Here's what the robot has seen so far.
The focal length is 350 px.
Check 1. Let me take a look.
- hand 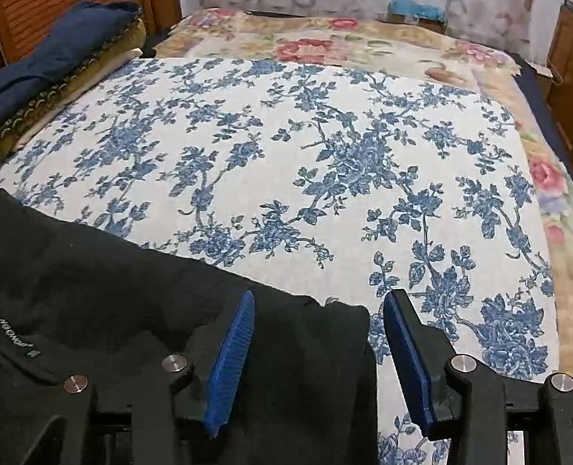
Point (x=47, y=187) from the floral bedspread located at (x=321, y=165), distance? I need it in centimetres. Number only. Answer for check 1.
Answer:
23.5
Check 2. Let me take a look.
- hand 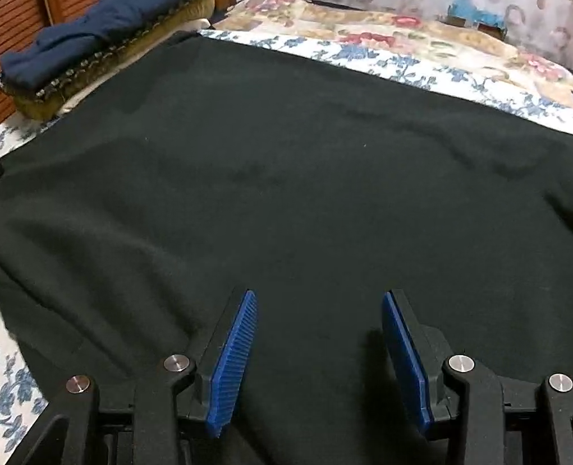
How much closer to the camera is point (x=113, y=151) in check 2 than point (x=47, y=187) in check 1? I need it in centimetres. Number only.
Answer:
3.4
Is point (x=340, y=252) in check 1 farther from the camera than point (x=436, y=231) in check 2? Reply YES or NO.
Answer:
YES
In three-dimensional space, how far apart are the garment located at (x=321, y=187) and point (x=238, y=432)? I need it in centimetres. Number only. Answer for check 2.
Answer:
12.9
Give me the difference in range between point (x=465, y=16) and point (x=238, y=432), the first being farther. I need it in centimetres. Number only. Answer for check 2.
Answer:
117.4
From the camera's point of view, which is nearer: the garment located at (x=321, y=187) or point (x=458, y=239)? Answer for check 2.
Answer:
point (x=458, y=239)
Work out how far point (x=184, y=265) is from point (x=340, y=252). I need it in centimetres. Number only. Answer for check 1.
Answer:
8.5
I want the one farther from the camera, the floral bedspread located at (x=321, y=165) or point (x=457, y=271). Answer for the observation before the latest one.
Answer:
floral bedspread located at (x=321, y=165)
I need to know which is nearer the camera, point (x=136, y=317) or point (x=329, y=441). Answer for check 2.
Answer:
point (x=329, y=441)
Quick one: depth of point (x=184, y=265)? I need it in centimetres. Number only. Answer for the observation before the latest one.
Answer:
17.8
